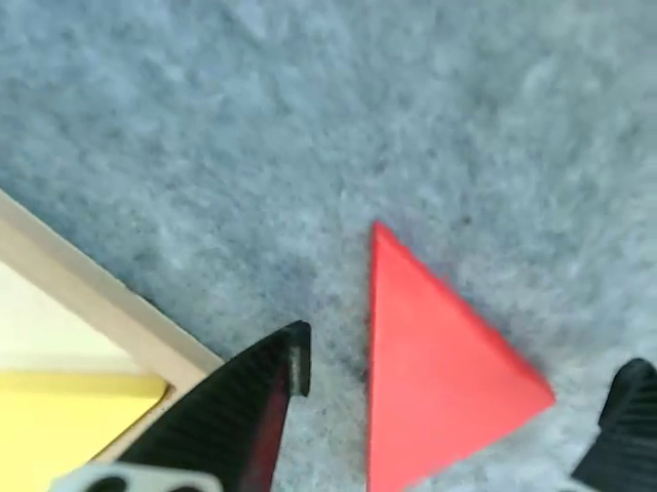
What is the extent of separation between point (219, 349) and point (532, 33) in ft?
0.350

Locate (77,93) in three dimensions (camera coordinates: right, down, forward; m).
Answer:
(-0.057, -0.033, 0.100)

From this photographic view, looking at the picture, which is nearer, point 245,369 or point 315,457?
point 245,369

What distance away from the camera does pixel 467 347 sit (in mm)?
117

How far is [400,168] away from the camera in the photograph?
10.6cm

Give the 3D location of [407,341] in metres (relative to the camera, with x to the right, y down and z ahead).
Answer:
(0.017, 0.024, 0.118)

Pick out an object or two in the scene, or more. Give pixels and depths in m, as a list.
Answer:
- red triangle (426, 347): 0.118 m

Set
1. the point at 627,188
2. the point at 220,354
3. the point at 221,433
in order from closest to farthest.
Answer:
the point at 221,433 < the point at 627,188 < the point at 220,354

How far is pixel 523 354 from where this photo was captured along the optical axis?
126mm

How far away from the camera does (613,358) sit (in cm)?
12.6

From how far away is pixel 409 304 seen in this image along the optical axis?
4.46 inches

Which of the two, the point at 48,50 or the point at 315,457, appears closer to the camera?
the point at 48,50

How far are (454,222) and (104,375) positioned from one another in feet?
0.335

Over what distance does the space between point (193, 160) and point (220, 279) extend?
3.1 cm

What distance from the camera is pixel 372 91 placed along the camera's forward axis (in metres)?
0.099

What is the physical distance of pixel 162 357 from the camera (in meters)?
0.119

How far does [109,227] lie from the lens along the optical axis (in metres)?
0.113

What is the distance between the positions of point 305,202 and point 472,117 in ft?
0.138
